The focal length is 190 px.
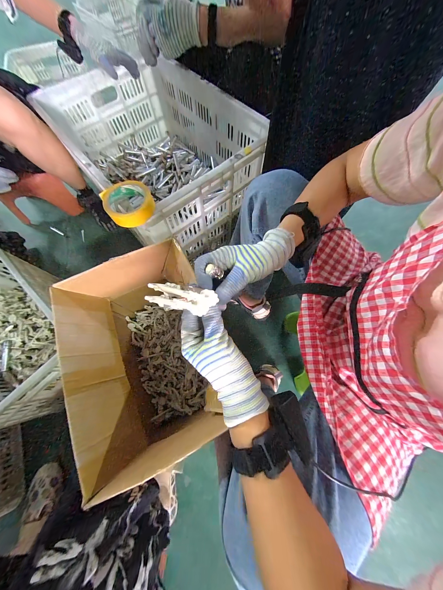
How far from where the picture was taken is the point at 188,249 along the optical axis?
0.664 m

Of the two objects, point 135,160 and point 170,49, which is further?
point 135,160

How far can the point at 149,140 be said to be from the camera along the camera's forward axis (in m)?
0.865

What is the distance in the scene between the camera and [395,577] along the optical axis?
45.1 centimetres

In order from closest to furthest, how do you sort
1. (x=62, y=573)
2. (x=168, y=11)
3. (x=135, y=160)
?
(x=62, y=573) < (x=168, y=11) < (x=135, y=160)

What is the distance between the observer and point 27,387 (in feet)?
1.456

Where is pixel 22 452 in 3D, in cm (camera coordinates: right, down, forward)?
(-62.3, 49.4, 58.4)

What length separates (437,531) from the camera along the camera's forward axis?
0.526 meters

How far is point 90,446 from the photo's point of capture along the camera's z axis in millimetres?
308

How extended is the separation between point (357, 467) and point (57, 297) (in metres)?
0.584

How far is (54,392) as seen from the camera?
551 millimetres

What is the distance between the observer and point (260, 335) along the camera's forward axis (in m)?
0.713

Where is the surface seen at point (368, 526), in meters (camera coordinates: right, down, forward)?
(0.174, 0.275, 0.221)

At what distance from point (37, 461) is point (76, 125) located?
3.774ft

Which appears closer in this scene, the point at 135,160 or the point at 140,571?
the point at 140,571

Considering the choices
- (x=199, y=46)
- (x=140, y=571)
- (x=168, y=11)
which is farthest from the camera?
(x=199, y=46)

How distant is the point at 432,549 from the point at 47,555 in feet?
2.928

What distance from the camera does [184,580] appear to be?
1.672 feet

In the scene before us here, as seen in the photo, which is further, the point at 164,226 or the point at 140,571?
the point at 164,226

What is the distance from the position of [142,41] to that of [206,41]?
0.179m

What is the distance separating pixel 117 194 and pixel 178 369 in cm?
51.8

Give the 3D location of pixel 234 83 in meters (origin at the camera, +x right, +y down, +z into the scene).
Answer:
(0.039, -0.642, 0.565)

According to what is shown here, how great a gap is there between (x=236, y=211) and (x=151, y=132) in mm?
586
